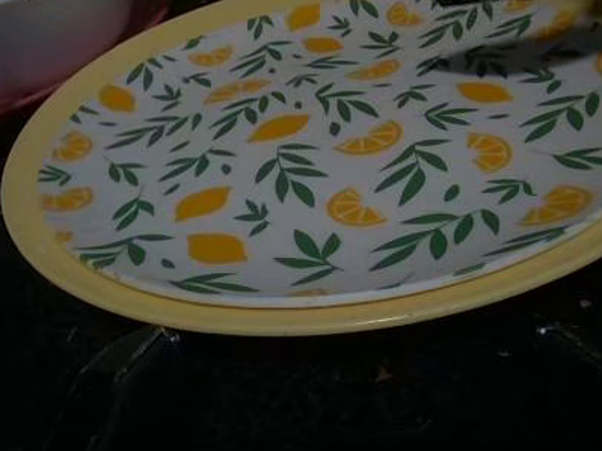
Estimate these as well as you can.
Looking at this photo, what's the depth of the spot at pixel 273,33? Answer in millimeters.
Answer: 258 mm
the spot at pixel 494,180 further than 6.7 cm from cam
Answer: yep
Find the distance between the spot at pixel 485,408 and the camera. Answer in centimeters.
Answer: 11.8 cm
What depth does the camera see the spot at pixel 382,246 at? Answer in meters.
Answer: 0.150 m
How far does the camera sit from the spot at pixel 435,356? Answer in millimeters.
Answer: 129 mm
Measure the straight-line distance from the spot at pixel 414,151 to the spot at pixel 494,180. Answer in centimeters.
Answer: 2.6 cm
